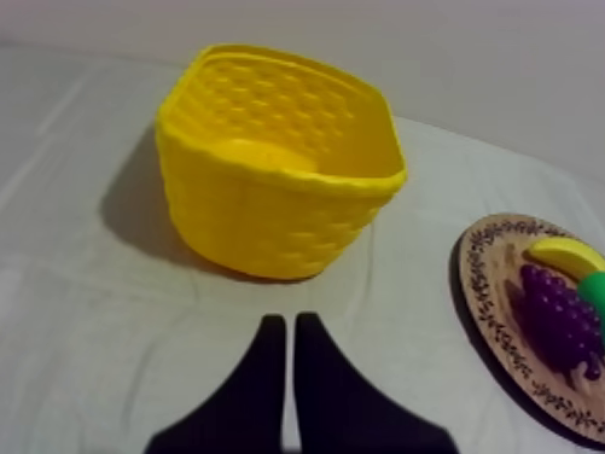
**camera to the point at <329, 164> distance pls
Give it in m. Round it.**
Roughly 0.51 m.

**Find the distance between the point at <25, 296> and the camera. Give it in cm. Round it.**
The camera is 30 cm from the point at <25, 296>.

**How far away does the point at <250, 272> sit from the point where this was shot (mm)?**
About 371 mm from the camera.

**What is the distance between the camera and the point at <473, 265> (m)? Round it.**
About 0.46 m.

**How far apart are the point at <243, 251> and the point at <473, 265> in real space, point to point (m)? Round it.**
Around 0.25 m.

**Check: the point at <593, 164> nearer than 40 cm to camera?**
No

